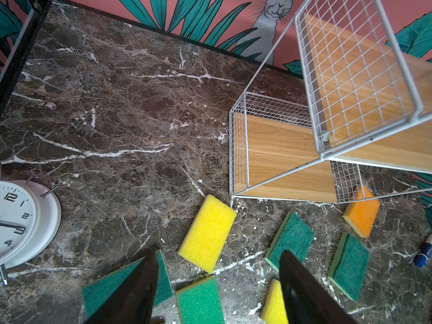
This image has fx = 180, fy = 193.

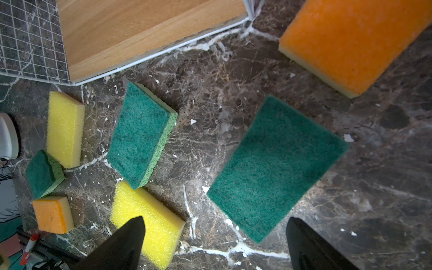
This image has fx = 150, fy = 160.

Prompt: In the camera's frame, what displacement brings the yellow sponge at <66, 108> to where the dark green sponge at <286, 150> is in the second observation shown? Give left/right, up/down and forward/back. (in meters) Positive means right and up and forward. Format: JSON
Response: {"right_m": 0.309, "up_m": -0.058, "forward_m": -0.124}

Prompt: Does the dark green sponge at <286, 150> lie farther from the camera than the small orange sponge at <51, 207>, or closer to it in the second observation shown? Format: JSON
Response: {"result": "closer"}

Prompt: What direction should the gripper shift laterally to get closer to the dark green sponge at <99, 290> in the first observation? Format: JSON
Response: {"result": "left"}

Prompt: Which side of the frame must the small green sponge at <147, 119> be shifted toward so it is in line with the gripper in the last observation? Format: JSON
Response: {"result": "right"}

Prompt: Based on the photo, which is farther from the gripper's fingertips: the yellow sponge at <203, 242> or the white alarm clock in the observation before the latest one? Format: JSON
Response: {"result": "white alarm clock"}

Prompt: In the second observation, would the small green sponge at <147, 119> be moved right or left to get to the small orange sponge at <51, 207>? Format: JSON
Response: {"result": "left"}

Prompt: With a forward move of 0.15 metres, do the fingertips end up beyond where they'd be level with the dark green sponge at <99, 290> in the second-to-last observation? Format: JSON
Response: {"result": true}

